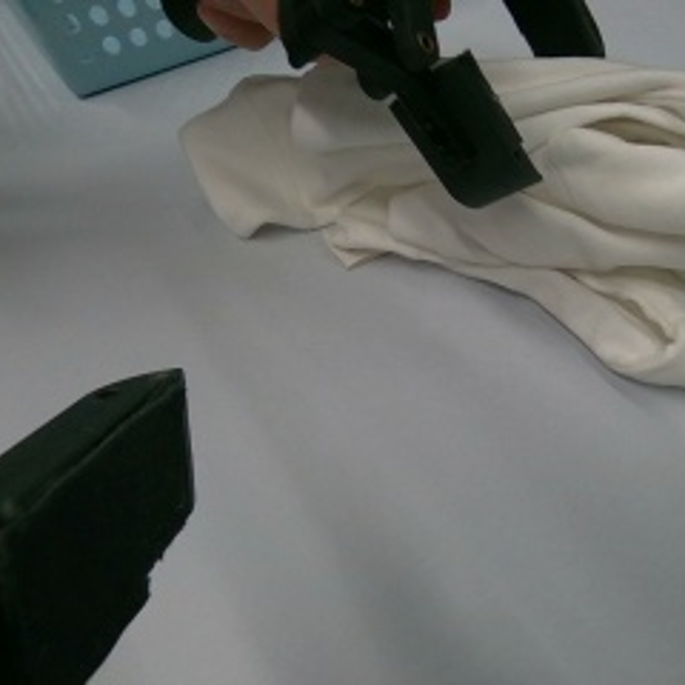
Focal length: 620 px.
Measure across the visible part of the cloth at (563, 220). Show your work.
Real size ≈ 7.9 cm
Edges: (545, 308), (598, 62)
Size in the image = √((598 - 545)² + (308 - 62)²) = 252 px
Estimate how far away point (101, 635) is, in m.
0.068
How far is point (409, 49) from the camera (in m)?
0.148
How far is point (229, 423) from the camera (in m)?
0.196
